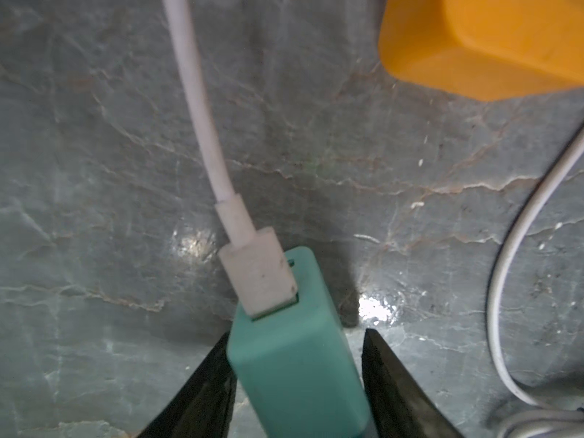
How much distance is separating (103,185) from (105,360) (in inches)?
2.60

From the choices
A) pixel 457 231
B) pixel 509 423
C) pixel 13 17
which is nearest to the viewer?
pixel 13 17

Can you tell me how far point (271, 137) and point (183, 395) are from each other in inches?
2.85

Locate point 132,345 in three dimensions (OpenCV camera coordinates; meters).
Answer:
(-0.062, 0.046, 0.100)

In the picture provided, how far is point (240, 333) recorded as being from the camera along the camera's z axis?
0.063 metres

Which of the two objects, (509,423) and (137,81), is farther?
(509,423)

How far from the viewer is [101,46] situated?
0.227ft

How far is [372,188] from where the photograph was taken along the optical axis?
0.086m

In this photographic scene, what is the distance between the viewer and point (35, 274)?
8.8 centimetres

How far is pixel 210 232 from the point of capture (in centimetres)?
8.7

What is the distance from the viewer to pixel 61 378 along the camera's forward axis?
0.335 ft

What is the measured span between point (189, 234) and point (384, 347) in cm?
7.6

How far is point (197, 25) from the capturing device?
0.069 metres

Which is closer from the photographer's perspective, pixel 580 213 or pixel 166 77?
pixel 166 77

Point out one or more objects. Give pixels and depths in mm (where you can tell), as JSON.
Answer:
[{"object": "teal plug adapter", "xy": [291, 364]}, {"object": "white USB plug", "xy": [258, 281]}, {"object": "orange power strip", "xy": [500, 41], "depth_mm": 50}]

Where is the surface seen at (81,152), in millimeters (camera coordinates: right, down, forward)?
(-65, -20, 77)

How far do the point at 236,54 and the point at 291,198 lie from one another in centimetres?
4.4

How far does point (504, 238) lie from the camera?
96 millimetres
